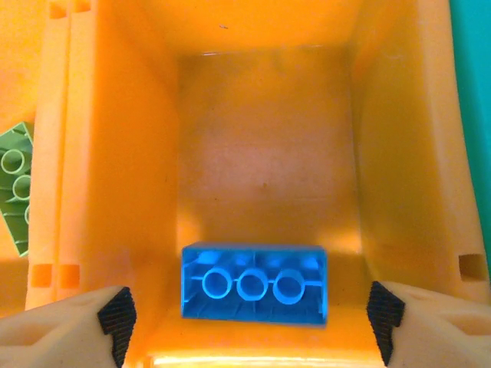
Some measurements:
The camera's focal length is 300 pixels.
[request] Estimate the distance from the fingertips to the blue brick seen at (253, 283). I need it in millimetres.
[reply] 32 millimetres from the fingertips.
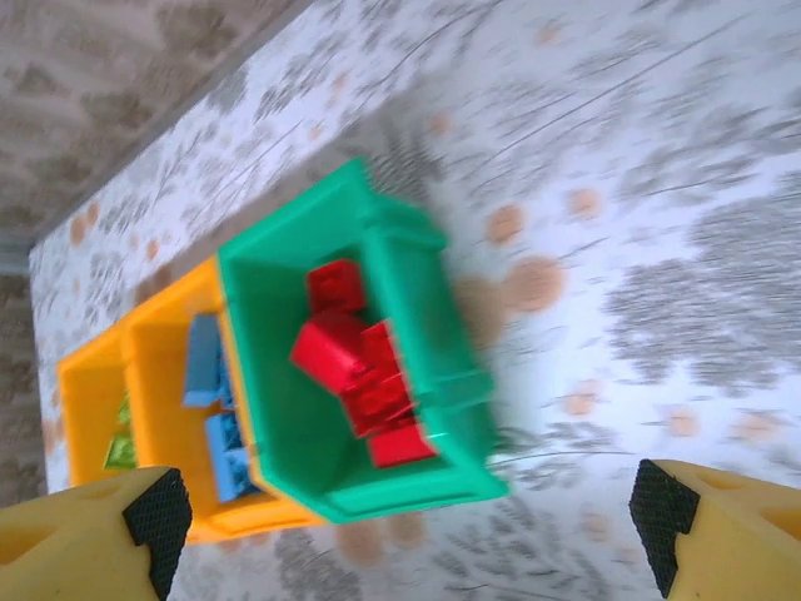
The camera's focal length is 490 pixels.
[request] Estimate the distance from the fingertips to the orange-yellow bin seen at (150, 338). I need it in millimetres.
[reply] 333 millimetres from the fingertips.
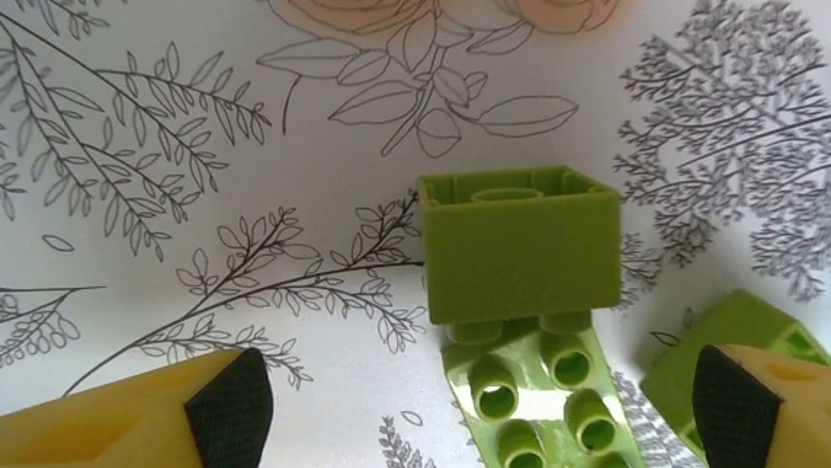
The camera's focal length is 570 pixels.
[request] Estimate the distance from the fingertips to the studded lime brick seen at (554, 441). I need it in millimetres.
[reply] 37 millimetres from the fingertips.
